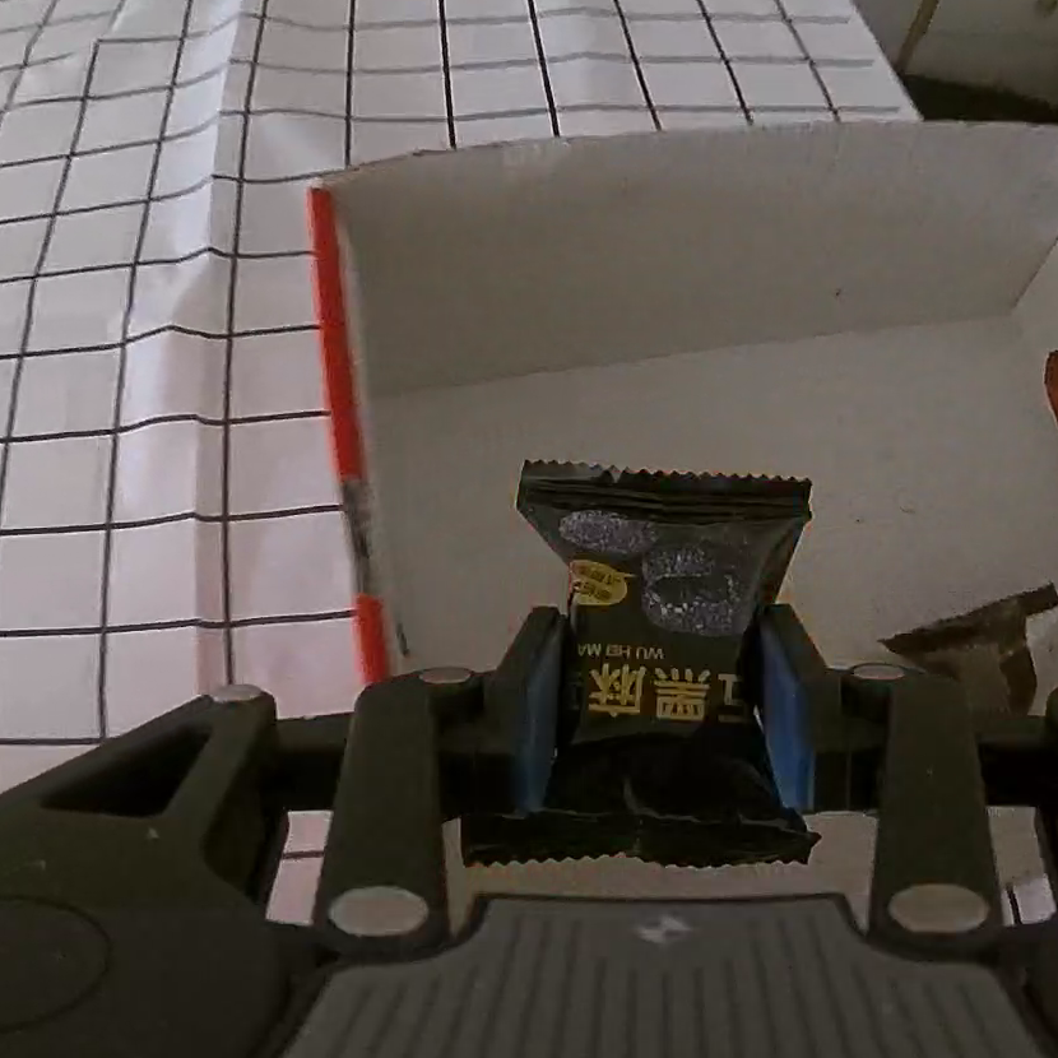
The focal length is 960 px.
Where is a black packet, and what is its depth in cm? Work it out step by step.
Pixel: (673, 562)
Opposite edges: (648, 733), (665, 472)
Size in pixels = √((665 - 648)² + (733 - 472)²) = 262 px
Actual size ≈ 3.7 cm
Depth = focal length × actual size / size in pixels = 960 × 3.7 / 262 = 13.6 cm
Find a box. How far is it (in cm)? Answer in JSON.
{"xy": [836, 304], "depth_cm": 35.5}
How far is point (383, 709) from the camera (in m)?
0.091
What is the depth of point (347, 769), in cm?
7.8
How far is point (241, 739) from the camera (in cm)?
8.2
